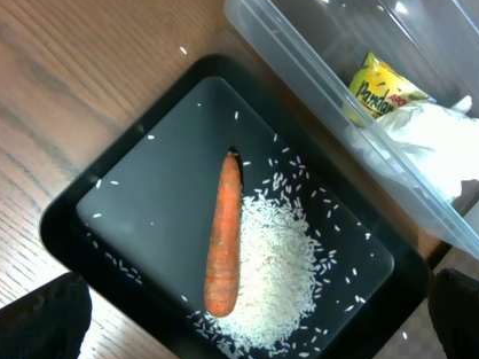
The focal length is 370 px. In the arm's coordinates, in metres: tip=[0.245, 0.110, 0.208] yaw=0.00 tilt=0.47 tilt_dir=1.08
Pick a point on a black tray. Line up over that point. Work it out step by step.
Black tray: at (127, 223)
Where the gripper would land: (193, 186)
Gap right in the image: about -0.052 m
Gap up in the image: about -0.028 m
Image right, in the arm's axes = (cos(yaw), sin(yaw)) = (cos(0.00), sin(0.00)) = (1.000, 0.000)
Image up, in the arm's axes = (-sin(yaw), cos(yaw)) = (0.000, 1.000)
Move = gap right * image right + gap up * image up = -0.052 * (1.000, 0.000) + (-0.028) * (0.000, 1.000) = (-0.052, -0.028) m
Target = tip + move = (0.245, 0.110) + (-0.052, -0.028) = (0.193, 0.082) m
Distance to move = sqrt((-0.052)^2 + (-0.028)^2) = 0.059 m
Lined up before the move (within 0.02 m)? 0.059 >= 0.02, so no
